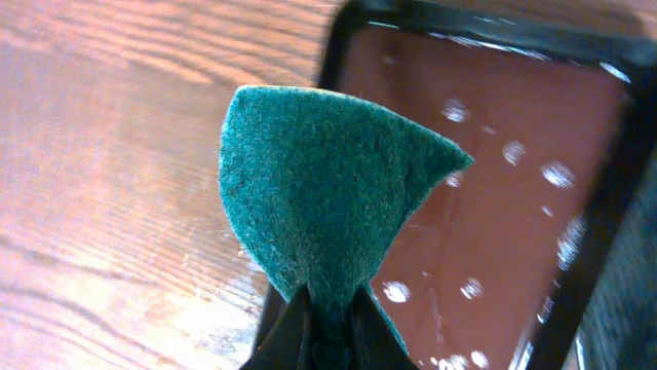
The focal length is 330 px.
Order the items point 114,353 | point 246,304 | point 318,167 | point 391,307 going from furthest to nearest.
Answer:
point 114,353 → point 246,304 → point 391,307 → point 318,167

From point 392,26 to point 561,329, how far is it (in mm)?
217

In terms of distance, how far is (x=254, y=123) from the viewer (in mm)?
94

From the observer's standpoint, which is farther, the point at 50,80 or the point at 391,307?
the point at 50,80

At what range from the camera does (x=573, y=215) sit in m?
0.209

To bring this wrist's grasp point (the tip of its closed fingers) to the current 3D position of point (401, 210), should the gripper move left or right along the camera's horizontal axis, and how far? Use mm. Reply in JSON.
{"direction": "right", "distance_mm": 20}

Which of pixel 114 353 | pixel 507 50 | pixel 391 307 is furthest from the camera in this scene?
pixel 114 353

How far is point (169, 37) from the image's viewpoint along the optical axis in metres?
0.263

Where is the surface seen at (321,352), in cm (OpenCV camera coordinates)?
(-0.2, 4.0, 8.0)

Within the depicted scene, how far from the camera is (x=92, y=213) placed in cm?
29.9

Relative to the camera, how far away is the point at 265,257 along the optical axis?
94 millimetres

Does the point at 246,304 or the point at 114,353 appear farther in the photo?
the point at 114,353

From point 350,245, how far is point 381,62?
0.561ft

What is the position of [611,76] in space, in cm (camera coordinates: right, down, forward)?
(16.6, -6.4, 19.5)

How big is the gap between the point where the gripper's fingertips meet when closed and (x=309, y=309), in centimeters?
1.9

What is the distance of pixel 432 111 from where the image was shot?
0.221m

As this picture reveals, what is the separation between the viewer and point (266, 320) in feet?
0.811

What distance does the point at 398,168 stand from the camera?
0.090m

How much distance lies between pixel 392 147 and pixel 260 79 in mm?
189

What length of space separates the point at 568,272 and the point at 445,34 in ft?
0.557

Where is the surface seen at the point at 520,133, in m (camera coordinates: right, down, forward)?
(0.120, -0.033, 0.211)

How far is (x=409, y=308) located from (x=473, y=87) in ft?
0.520

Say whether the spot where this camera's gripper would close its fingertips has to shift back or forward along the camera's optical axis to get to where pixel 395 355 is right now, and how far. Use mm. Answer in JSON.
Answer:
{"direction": "back", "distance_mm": 37}

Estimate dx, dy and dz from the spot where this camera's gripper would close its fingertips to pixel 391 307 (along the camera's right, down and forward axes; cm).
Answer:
(4.5, 5.6, 14.9)

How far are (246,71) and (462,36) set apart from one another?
153mm

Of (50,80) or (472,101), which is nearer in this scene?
(472,101)

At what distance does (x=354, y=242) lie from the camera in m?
0.086
